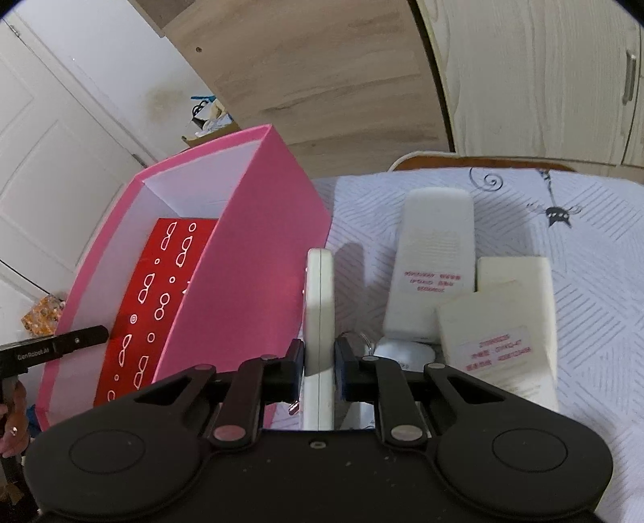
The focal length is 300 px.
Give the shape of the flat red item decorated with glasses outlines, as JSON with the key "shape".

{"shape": "rectangular"}

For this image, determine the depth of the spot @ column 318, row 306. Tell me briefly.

14.3 cm from the camera.

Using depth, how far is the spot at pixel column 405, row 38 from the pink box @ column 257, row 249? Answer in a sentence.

The distance is about 44.7 cm.

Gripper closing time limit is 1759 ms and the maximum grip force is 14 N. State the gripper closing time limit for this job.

1759 ms

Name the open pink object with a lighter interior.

a box

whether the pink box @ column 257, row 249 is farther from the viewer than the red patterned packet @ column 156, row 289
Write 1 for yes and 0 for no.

0

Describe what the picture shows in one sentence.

A black gripper holds a slim white object above a pale patterned cloth, with an open pink box containing a red item on the left and several white items with pink print on the right.

